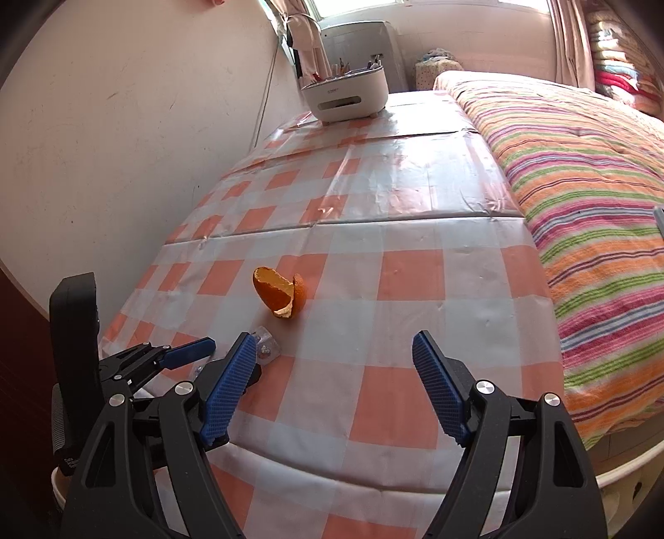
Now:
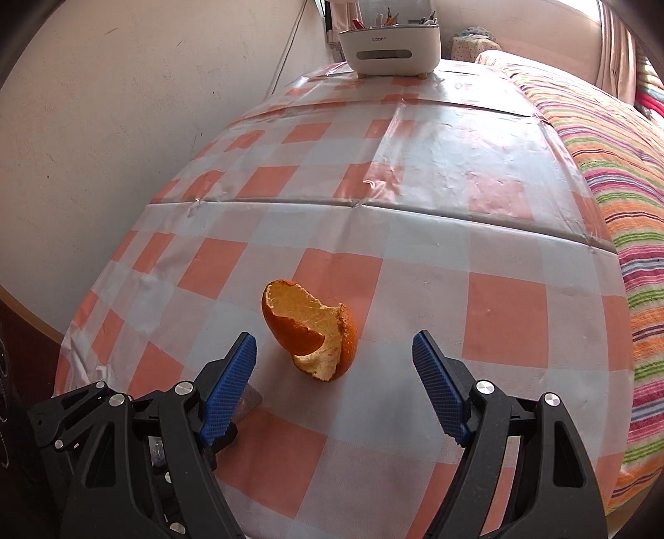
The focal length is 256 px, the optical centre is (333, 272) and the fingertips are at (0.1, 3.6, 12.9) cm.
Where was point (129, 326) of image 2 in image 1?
[160, 327]
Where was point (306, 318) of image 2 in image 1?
[277, 284]
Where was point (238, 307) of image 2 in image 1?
[239, 296]
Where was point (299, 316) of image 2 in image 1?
[273, 283]
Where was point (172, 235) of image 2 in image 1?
[188, 263]
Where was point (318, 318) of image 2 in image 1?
[287, 286]
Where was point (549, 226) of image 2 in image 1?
[451, 211]
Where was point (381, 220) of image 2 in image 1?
[328, 232]
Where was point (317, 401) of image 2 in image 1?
[287, 335]
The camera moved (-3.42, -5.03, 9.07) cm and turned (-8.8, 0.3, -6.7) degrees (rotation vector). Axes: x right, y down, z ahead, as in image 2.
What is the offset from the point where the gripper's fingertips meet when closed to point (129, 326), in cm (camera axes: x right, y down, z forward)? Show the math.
Same point in image 1: (160, 327)
Lens distortion: too large to triangulate
Estimated depth: about 18.7 cm
Right of the camera: about -19.9 cm
Down from the camera: about 5.3 cm
Offset = (right, down, depth) - fingertips = (-19.9, 5.3, 18.7) - (0.1, 3.6, 12.9) = (-20.0, 1.7, 5.8) cm
Between the fingers? no
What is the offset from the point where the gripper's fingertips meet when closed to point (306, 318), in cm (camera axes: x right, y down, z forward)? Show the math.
Same point in image 1: (277, 284)
Lens distortion: small
Without the rotation = (277, 284) rotated by (8.8, -0.3, 6.7) degrees = (277, 238)
Disparity in y = 238 - 318 = -80 px
Pixels from centre = 238 - 272 = -34 px
Depth = (focal length * move down - pixels from centre * move ahead) / disparity = (256 * (-5.03) - (-34) * 9.07) / (-80) = (-1287.68 - (-308.38)) / (-80) = -979.3 / (-80) = 12.2 cm
Right of the camera = (x - centre x) * depth / focal length = (306 - 333) * 12.2 / 256 = -1.3 cm
Down from the camera = (y - centre y) * depth / focal length = (318 - 272) * 12.2 / 256 = 2.2 cm
Offset = (right, down, depth) - fingertips = (-1.3, 2.2, 12.2) - (0.1, 3.6, 12.9) = (-1.4, -1.4, -0.7) cm
Between the fingers? maybe
